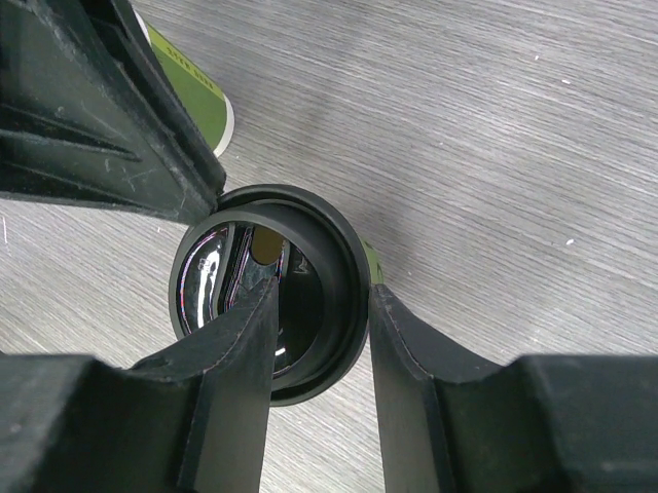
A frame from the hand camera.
Please tell me whether the spot at pixel [335, 140] or the spot at pixel [120, 110] is farther from the camera.
The spot at pixel [335, 140] lies farther out.
what is distance of the spot at pixel [60, 182] to the camera
Its depth is about 14.2 centimetres.
Give me the range from the camera to the spot at pixel [84, 325].
Its depth is about 33.1 centimetres.
